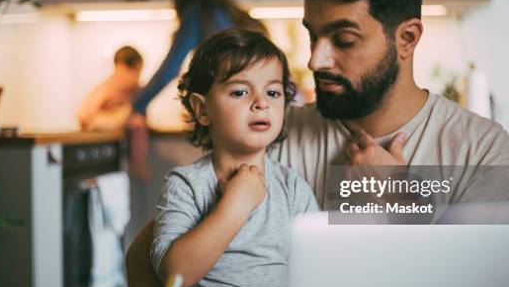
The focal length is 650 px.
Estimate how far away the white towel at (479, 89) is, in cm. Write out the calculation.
Edges: (479, 68), (479, 115)
Actual span: about 8.6 cm
Span in pixels = 115 - 68 = 47 px
Depth = focal length * actual span / span in pixels = 650 * 8.6 / 47 = 118.9 cm
